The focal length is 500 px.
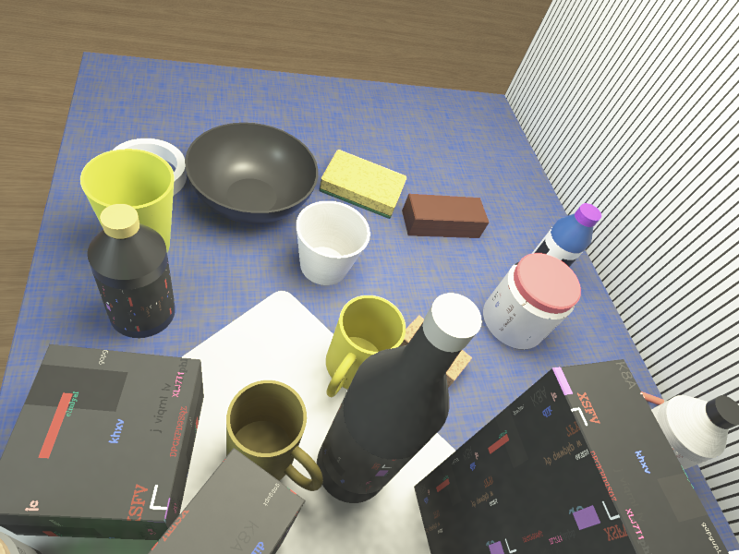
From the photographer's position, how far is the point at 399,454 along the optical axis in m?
0.376

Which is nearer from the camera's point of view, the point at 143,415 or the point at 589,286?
the point at 143,415

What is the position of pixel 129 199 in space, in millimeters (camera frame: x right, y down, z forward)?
(-287, -92, 601)

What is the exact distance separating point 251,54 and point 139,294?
7.062 ft

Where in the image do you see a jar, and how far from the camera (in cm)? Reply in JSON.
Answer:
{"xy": [531, 301], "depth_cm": 58.7}

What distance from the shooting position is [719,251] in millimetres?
598

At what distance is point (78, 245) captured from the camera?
0.602 metres

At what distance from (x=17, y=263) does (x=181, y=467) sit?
1.365 metres

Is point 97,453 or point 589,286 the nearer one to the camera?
point 97,453

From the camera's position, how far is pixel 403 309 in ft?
2.148

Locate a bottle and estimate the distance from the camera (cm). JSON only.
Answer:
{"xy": [570, 234], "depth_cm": 66.1}

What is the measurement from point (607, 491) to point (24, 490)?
0.397 metres

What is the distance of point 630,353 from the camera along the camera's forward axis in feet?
2.295

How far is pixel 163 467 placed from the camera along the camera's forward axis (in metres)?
0.401

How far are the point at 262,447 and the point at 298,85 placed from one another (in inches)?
25.01

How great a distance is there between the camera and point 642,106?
704 mm

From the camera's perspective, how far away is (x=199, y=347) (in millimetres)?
561

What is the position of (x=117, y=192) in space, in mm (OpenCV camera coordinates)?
(-293, -98, 584)

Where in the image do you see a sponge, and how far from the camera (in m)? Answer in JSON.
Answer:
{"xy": [362, 184], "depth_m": 0.735}

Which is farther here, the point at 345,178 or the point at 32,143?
the point at 32,143

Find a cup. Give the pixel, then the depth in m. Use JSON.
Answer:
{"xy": [132, 186], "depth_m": 0.590}
